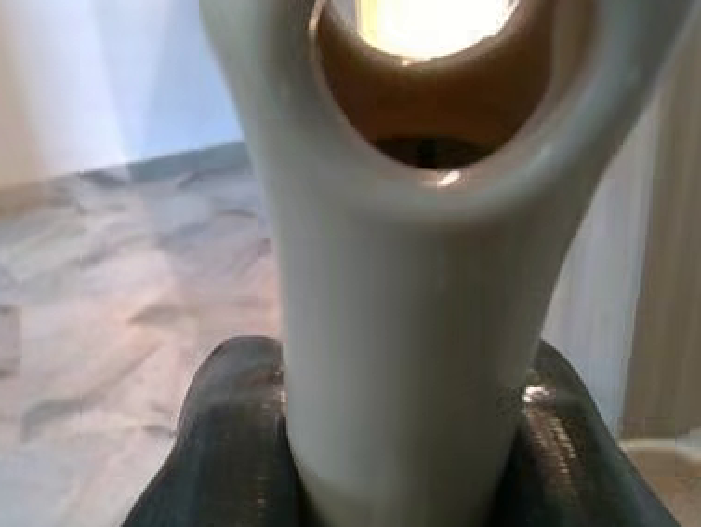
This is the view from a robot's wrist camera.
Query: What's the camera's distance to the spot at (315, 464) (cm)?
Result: 6.6 centimeters.
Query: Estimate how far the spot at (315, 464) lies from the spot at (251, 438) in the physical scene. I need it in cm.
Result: 0.7 centimeters.
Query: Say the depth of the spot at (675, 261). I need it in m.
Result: 1.077 meters.
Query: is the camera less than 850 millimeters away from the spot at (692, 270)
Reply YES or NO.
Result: NO.
